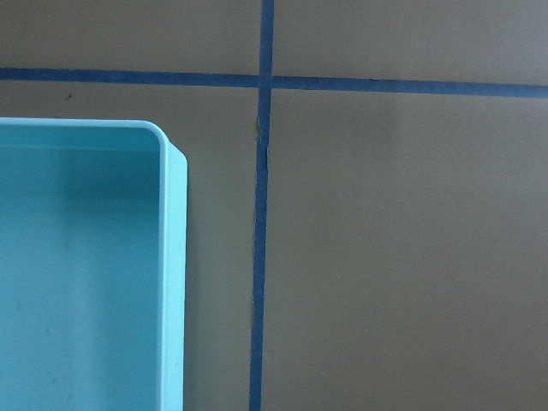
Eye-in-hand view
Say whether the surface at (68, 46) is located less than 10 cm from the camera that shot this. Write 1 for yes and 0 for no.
0
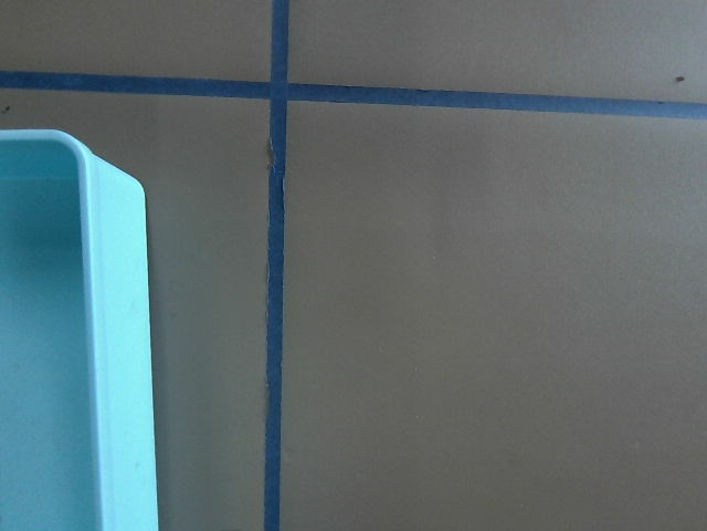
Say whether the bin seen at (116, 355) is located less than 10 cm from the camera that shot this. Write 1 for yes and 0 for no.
0
